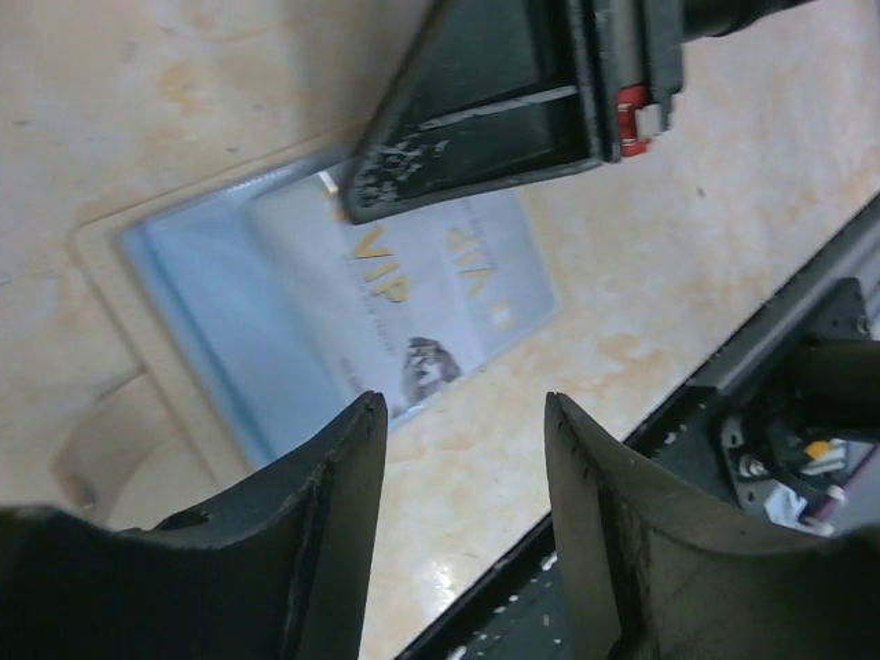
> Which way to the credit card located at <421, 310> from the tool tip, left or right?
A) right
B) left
B
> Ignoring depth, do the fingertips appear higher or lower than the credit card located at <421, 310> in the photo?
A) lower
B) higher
A
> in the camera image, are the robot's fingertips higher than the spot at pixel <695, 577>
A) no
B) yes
B
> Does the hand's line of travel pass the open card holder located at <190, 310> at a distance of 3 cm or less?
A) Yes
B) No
B
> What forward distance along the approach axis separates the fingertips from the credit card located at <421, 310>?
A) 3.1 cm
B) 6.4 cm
B
